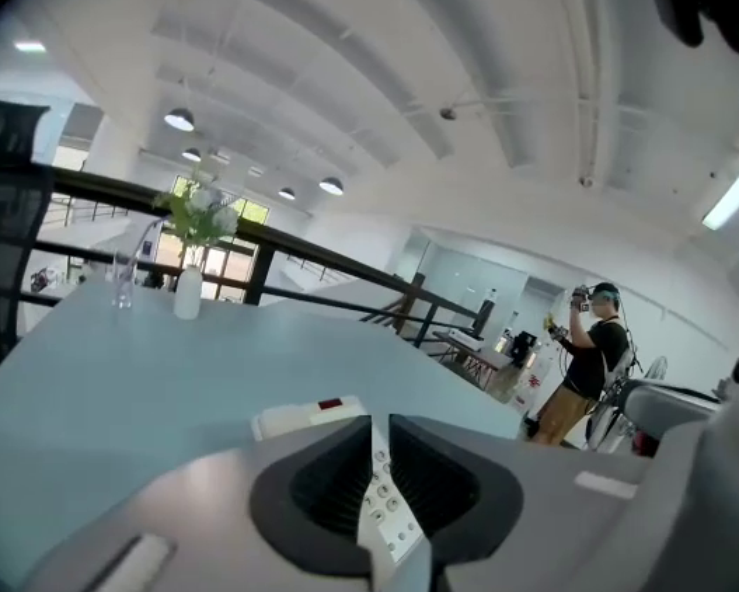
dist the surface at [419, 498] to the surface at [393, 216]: 4.84m.
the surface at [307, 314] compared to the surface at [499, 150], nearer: The surface at [307, 314].
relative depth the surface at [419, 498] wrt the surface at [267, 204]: -5.94m.
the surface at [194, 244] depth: 0.40m.
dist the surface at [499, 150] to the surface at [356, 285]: 3.02m.
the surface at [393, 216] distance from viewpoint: 4.52m.
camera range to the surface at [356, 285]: 2.92m.
